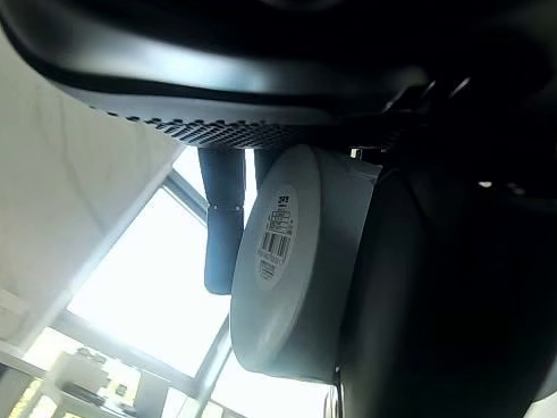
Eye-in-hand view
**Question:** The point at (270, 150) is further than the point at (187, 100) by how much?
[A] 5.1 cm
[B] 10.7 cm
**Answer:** [A] 5.1 cm

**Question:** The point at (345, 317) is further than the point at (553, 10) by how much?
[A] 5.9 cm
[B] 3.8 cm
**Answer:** [B] 3.8 cm

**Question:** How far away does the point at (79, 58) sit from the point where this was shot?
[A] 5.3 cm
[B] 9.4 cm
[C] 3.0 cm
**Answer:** [A] 5.3 cm

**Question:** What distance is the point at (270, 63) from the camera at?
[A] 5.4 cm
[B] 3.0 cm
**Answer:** [A] 5.4 cm

